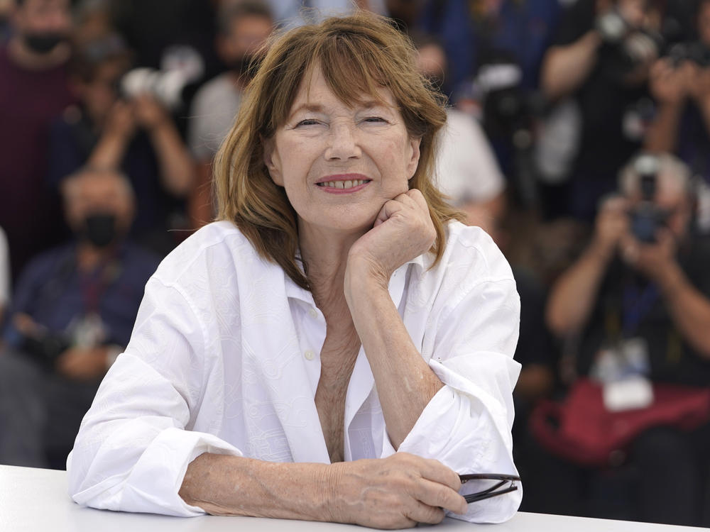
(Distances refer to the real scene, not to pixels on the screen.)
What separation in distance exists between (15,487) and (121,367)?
0.30 m

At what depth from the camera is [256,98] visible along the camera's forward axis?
415 centimetres

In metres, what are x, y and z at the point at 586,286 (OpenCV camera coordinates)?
(0.91, 0.08, 7.70)

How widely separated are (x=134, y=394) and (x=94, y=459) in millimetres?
208

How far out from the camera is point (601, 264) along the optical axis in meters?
7.71

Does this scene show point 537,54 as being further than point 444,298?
Yes

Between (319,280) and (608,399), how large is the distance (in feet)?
10.8

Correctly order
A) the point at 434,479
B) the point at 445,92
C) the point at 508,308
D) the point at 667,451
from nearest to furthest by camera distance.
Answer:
1. the point at 434,479
2. the point at 508,308
3. the point at 667,451
4. the point at 445,92

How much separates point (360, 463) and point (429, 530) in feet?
0.64

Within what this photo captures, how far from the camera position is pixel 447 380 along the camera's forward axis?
3516 mm

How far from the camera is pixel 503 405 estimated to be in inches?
139

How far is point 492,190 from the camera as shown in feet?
27.2

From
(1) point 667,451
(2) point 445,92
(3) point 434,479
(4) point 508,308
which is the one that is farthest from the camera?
(2) point 445,92

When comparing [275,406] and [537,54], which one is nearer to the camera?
[275,406]

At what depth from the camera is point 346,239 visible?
4.20m

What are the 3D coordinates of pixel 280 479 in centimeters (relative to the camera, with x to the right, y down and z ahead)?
(-13, 36, 329)

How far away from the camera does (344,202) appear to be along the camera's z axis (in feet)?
13.0

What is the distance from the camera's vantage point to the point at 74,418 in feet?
25.9

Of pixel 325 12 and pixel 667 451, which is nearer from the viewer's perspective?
pixel 325 12

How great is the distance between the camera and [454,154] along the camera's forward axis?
322 inches

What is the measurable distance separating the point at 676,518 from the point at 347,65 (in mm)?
3374

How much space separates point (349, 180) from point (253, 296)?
31 cm

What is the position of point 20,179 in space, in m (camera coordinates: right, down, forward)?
(-1.55, -0.40, 9.08)
